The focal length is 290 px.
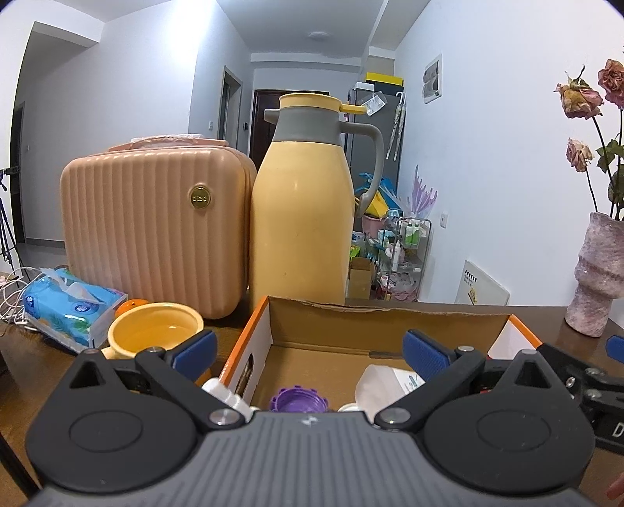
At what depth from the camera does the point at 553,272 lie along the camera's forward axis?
2.358 ft

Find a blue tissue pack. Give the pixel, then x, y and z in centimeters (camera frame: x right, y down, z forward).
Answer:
(65, 307), at (-29.0, 5.6, 25.0)

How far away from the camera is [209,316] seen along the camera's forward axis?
371mm

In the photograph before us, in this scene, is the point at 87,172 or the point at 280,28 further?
the point at 280,28

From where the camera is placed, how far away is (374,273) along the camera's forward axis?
2.216m

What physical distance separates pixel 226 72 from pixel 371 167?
205.5cm

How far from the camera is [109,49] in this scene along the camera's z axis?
1872 mm

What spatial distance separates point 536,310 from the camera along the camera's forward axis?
48.1 centimetres

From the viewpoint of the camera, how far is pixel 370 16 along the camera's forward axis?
2.247 metres

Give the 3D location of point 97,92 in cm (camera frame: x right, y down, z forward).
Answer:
(-221.3, -173.6, 202.3)

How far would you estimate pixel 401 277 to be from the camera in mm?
2011

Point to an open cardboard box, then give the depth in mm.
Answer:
(386, 312), 329 mm

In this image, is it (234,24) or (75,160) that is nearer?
(75,160)

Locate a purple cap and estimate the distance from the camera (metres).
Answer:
[298, 399], 0.246 metres

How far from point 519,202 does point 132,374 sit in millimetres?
1259

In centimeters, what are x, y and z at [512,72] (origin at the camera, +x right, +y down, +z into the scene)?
(87.6, -81.7, 83.5)

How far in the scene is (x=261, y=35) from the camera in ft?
9.722

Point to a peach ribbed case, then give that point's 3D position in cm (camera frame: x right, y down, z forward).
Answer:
(151,227), at (-20.2, -4.2, 32.9)

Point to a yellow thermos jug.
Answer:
(300, 219)

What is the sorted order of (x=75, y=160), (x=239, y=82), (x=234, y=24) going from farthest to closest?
(x=239, y=82)
(x=234, y=24)
(x=75, y=160)

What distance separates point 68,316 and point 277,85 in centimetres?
461.8

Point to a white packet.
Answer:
[390, 383]

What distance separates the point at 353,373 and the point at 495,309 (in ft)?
1.179
